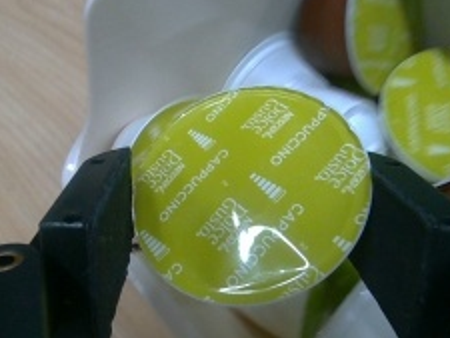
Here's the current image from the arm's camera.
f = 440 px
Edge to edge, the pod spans 48 mm.
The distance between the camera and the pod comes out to 86 mm.
